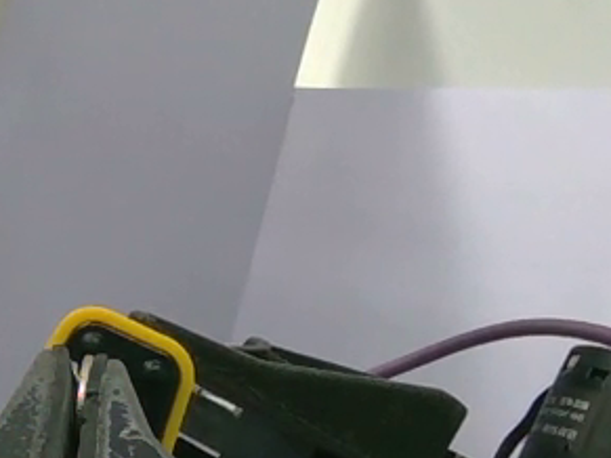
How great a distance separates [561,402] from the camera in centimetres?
29.8

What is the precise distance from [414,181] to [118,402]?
853 millimetres

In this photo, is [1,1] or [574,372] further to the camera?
[574,372]

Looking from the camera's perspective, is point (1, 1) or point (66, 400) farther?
point (1, 1)

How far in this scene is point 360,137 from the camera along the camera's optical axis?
1004 mm

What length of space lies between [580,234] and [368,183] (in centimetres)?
21.9

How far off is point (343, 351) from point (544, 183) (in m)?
0.246

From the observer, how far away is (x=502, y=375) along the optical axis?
0.848 m

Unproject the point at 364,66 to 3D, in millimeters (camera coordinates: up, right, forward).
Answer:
(182, 60, 1060)

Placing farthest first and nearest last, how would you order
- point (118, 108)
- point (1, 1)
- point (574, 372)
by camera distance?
point (118, 108) > point (574, 372) > point (1, 1)

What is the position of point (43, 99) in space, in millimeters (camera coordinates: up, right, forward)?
(115, -232, 779)

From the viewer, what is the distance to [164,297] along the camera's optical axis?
36.72 inches

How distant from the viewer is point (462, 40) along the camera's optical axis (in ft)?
3.308

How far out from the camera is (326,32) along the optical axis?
1.101 metres

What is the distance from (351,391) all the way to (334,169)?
81.1 cm

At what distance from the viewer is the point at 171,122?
911 millimetres

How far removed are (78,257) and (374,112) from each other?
361 mm

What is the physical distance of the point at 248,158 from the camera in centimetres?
101.2

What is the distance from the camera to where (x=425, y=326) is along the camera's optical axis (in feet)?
2.949

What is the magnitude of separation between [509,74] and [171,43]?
0.342 metres

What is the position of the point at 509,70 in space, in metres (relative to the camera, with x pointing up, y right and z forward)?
(0.158, 0.197, 0.974)

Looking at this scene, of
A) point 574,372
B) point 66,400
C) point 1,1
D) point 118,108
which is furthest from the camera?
point 118,108
